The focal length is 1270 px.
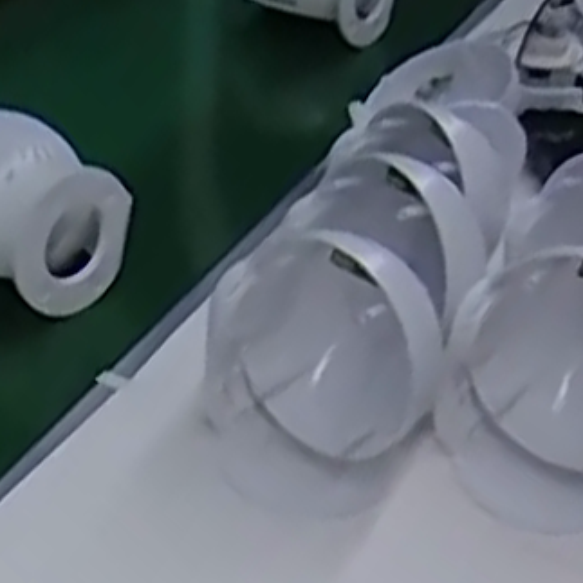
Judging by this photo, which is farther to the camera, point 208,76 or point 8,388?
point 208,76

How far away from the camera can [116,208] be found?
72.9 centimetres

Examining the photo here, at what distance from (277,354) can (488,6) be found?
32.53 inches

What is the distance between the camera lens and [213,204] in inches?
63.49

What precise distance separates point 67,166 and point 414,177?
21.2cm

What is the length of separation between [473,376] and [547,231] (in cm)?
10.0

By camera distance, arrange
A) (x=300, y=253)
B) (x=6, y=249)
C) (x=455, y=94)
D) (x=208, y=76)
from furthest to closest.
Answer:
(x=208, y=76), (x=455, y=94), (x=6, y=249), (x=300, y=253)

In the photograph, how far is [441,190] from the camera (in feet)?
2.098

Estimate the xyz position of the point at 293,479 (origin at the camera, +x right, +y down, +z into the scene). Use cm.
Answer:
(0.1, 9.5, 63.9)

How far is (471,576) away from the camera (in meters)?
0.607

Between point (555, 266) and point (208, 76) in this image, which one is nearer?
point (555, 266)

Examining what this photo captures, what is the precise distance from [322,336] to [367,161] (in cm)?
9.5

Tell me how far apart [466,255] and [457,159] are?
7.3 centimetres

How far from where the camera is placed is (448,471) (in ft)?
2.141

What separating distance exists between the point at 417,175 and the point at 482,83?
276 mm

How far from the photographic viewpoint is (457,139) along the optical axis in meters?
0.700

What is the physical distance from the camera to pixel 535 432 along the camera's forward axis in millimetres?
647

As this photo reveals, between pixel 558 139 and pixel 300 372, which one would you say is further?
pixel 558 139

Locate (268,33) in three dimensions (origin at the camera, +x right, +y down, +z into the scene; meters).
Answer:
(-0.021, -0.225, 1.128)

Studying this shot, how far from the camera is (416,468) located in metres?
0.656

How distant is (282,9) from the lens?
3.541 ft

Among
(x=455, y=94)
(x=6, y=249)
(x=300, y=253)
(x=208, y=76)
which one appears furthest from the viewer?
(x=208, y=76)

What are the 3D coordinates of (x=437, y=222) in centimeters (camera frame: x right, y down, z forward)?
(7.1, -3.3, 63.1)
